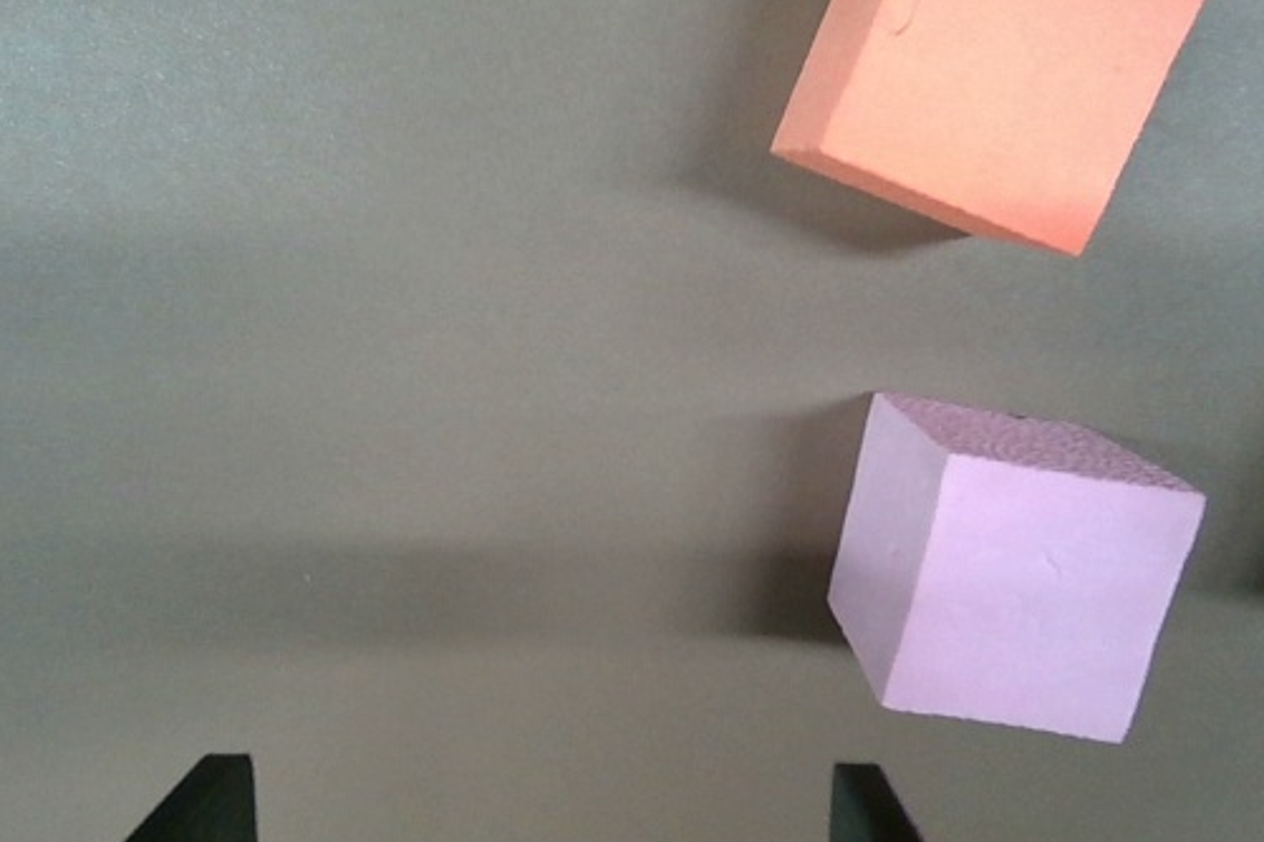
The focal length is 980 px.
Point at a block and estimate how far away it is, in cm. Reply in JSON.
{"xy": [1015, 550], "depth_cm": 21.7}
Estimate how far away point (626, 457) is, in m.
0.27
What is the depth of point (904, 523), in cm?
23.2
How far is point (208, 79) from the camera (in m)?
0.24
